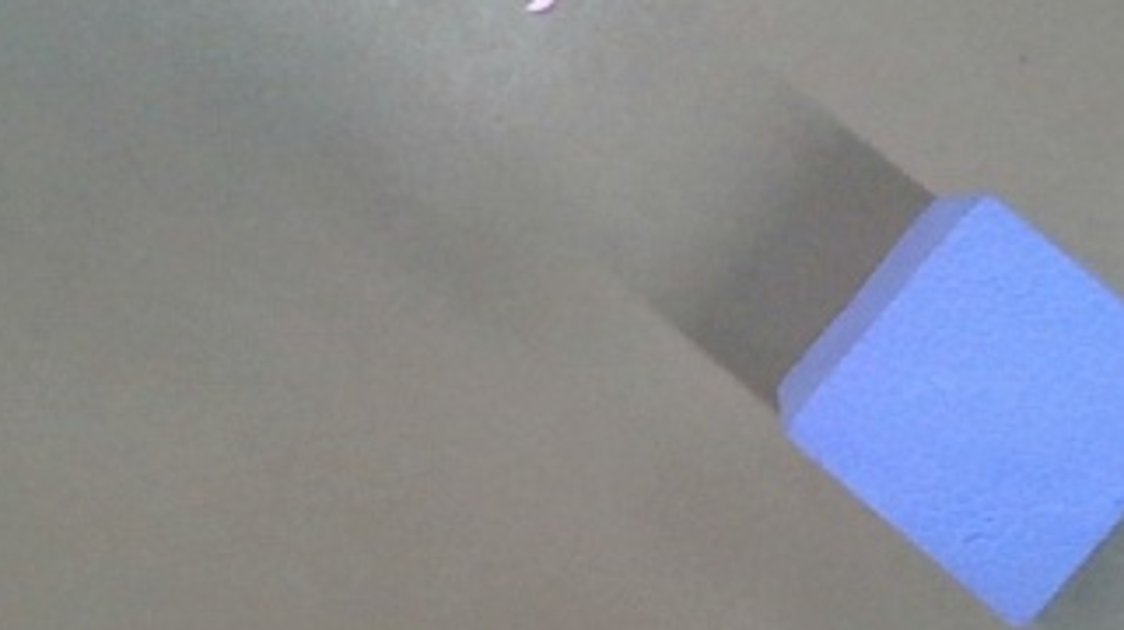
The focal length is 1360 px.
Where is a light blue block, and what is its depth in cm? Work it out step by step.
Pixel: (989, 393)
Edge pixels: (894, 523), (1097, 281)
Size in pixels = √((1097 − 894)² + (523 − 281)²) = 316 px
Physical size ≈ 5.9 cm
Distance from the camera = focal length × physical size / size in pixels = 1360 × 5.9 / 316 = 25.4 cm
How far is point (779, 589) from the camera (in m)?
0.322
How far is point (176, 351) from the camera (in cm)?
33.8
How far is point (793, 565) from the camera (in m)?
0.321
